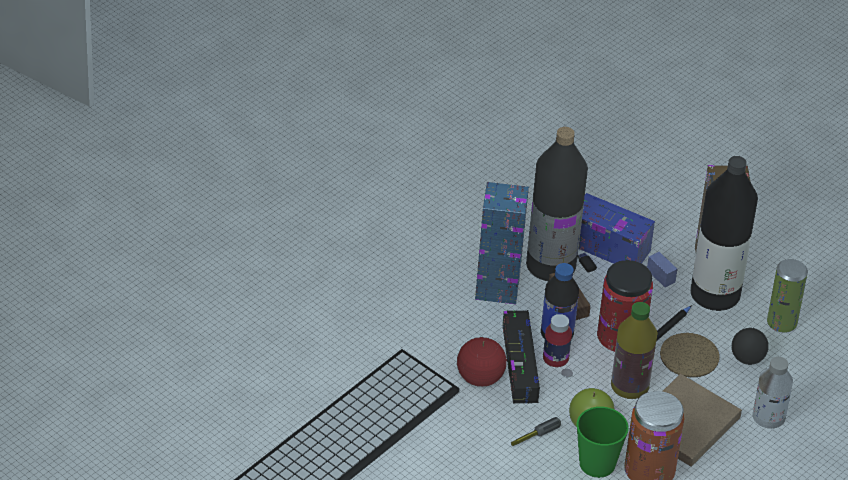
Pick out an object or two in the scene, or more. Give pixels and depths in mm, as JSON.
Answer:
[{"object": "box", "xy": [520, 357], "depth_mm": 4866}, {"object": "block", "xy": [662, 269], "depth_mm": 5037}]

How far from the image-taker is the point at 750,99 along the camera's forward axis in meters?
5.419

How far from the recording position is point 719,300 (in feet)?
16.413

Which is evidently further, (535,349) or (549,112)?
(549,112)

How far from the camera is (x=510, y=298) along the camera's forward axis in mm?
4998

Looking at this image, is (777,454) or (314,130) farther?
(314,130)

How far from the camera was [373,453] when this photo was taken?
473.1cm

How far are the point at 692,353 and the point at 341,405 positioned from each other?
615 millimetres

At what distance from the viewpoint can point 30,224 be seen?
5.091 m

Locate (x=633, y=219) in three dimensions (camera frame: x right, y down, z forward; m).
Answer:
(0.365, -0.036, 5.063)

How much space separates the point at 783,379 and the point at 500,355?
1.537ft

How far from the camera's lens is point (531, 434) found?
4.778 metres

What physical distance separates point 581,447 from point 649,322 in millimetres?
243

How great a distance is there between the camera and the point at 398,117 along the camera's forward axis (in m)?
5.336

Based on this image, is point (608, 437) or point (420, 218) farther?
point (420, 218)

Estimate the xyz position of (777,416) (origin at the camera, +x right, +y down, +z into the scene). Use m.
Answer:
(0.585, 0.292, 4.811)

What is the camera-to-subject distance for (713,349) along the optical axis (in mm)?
4948

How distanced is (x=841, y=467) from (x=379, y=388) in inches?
30.43
